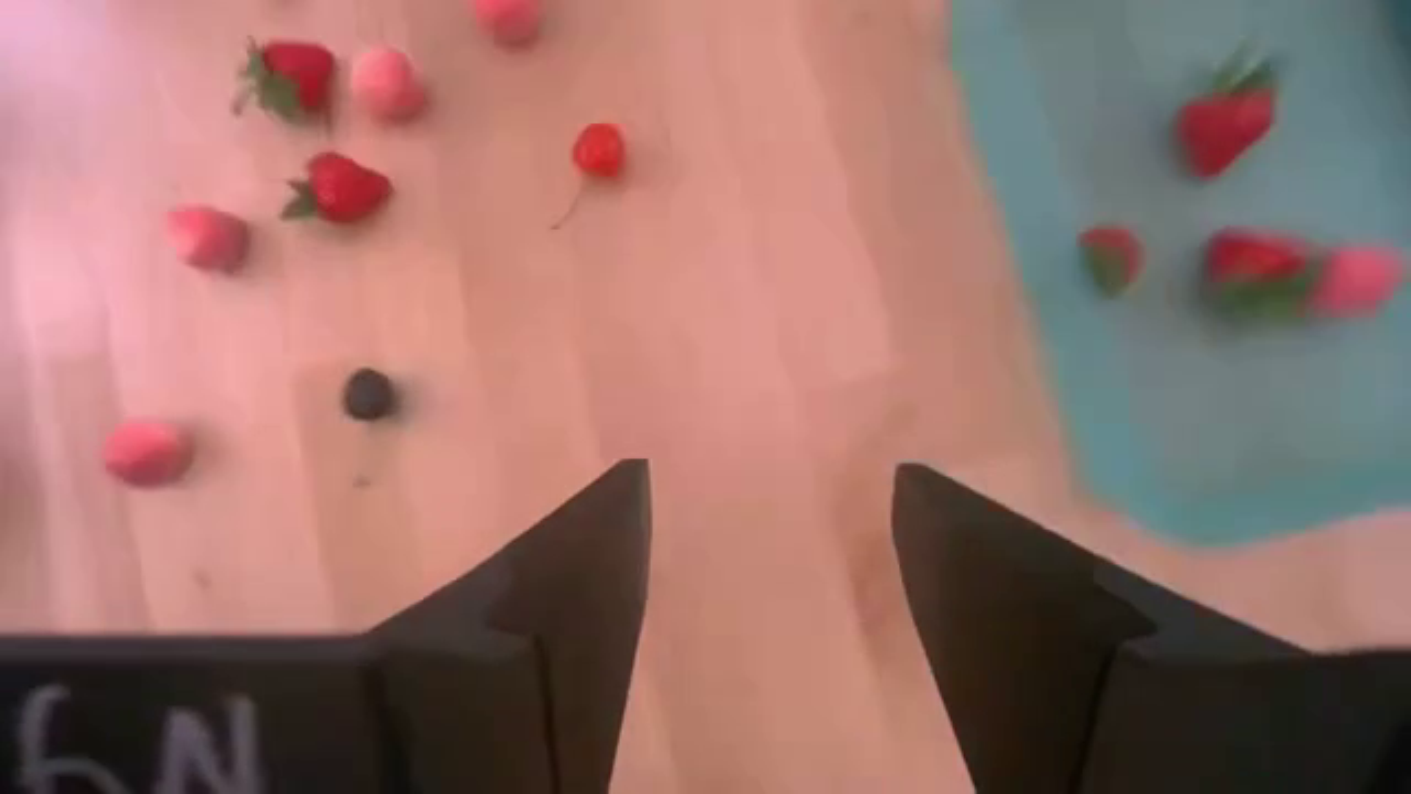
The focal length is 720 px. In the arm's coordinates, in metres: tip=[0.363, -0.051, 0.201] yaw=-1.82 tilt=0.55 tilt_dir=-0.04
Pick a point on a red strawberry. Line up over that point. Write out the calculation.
Red strawberry: pixel (345, 188)
Going straight down, the gripper lands at: (788, 526)
Gap right in the image: about -0.203 m
Gap up in the image: about 0.156 m
Image right, in the arm's axes = (cos(yaw), sin(yaw)) = (cos(-1.82), sin(-1.82)) = (-0.247, -0.969)
Image up, in the arm's axes = (-sin(yaw), cos(yaw)) = (0.969, -0.247)
Move = gap right * image right + gap up * image up = -0.203 * (-0.247, -0.969) + 0.156 * (0.969, -0.247) = (0.201, 0.158) m
Goal = tip + move = (0.363, -0.051) + (0.201, 0.158) = (0.564, 0.107) m
Distance to move = sqrt(0.201^2 + 0.158^2) = 0.256 m
Lined up already (within 0.02 m)? 0.256 >= 0.02, so no
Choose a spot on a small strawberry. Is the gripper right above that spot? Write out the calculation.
Small strawberry: pixel (1110, 243)
Going straight down, the gripper lands at: (788, 526)
Gap right in the image: about 0.140 m
Gap up in the image: about 0.119 m
Image right, in the arm's axes = (cos(yaw), sin(yaw)) = (cos(-1.82), sin(-1.82)) = (-0.247, -0.969)
Image up, in the arm's axes = (-sin(yaw), cos(yaw)) = (0.969, -0.247)
Move = gap right * image right + gap up * image up = 0.140 * (-0.247, -0.969) + 0.119 * (0.969, -0.247) = (0.081, -0.165) m
Goal = tip + move = (0.363, -0.051) + (0.081, -0.165) = (0.444, -0.216) m
Distance to move = sqrt(0.081^2 + (-0.165)^2) = 0.184 m
Lined up (within 0.02 m)? 0.184 >= 0.02, so no
